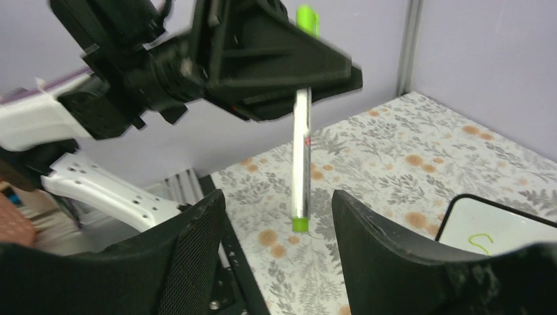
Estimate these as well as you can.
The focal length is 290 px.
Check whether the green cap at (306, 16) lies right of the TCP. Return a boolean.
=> True
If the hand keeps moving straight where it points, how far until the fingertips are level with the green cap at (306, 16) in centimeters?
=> 10.2 cm
